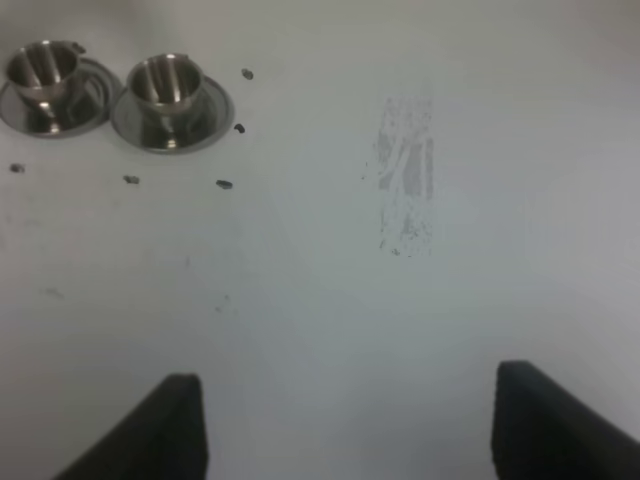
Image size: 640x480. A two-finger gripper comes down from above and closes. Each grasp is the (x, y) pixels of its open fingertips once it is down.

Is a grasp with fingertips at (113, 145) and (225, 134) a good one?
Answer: No

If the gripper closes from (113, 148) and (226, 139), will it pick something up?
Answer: No

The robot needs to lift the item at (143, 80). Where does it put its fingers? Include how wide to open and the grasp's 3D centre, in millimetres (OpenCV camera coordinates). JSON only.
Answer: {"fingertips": [[114, 107], [221, 99]], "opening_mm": 84, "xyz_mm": [-124, -111, 494]}

